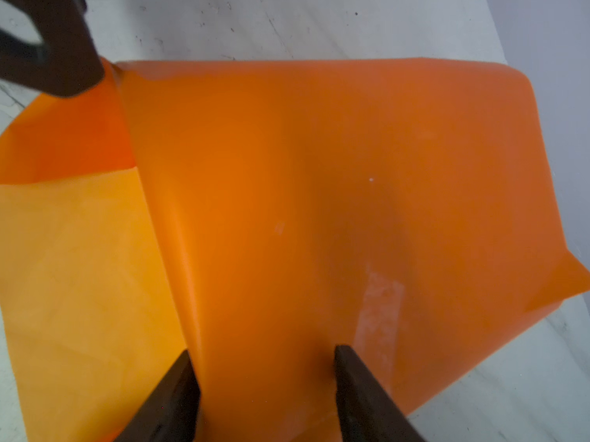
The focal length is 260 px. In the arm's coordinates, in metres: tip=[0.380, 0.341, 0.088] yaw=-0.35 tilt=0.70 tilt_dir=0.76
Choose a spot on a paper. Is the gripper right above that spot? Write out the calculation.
Paper: at (298, 187)
Going straight down, the gripper lands at: (260, 361)
Offset right in the image ~ 0.009 m
Offset up in the image ~ 0.058 m
Image right, in the arm's axes = (cos(yaw), sin(yaw)) = (cos(-0.35), sin(-0.35)) = (0.939, -0.343)
Image up, in the arm's axes = (-sin(yaw), cos(yaw)) = (0.343, 0.939)
Move = offset right * image right + offset up * image up = 0.009 * (0.939, -0.343) + 0.058 * (0.343, 0.939) = (0.028, 0.051) m
Goal = tip + move = (0.380, 0.341) + (0.028, 0.051) = (0.408, 0.392) m
Distance to move = sqrt(0.028**2 + 0.051**2) = 0.058 m
Lined up (within 0.02 m)? 0.058 >= 0.02, so no
